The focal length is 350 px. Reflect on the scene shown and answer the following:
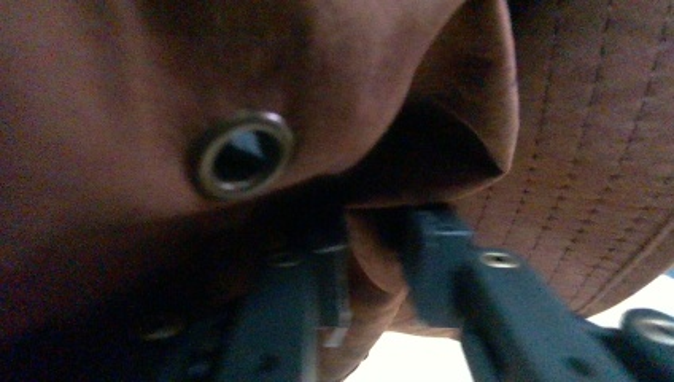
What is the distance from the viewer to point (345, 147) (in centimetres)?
7.2

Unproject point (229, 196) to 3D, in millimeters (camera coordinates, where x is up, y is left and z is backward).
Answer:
(-1, 21, -67)

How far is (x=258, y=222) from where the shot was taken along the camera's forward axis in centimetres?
8.8

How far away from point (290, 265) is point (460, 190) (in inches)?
1.80

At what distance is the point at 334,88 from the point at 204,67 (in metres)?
0.03

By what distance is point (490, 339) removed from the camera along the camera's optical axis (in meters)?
0.06

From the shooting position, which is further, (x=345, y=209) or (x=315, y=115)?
(x=345, y=209)

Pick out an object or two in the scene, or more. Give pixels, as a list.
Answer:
- metal eyelet (240,156)

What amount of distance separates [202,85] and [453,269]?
0.07m

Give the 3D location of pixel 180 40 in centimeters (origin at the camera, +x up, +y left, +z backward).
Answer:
(2.7, 2.8, -6.1)

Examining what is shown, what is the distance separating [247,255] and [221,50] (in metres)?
0.05

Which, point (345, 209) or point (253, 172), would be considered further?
point (345, 209)

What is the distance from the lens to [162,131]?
0.223 feet

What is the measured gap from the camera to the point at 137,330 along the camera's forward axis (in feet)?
0.21

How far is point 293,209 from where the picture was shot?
91 mm

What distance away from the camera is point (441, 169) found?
0.285 feet

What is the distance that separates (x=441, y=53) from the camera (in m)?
0.07
